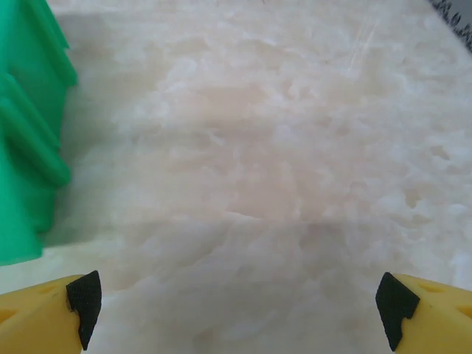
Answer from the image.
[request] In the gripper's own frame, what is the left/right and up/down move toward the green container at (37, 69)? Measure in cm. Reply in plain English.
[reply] Move the gripper 11.5 centimetres left and 5.8 centimetres up.
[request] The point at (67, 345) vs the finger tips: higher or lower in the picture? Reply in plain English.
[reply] The point at (67, 345) is lower in the picture.
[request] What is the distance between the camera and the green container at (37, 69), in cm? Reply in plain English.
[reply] Looks like 16.6 centimetres.
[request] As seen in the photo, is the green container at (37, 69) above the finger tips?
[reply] Yes.
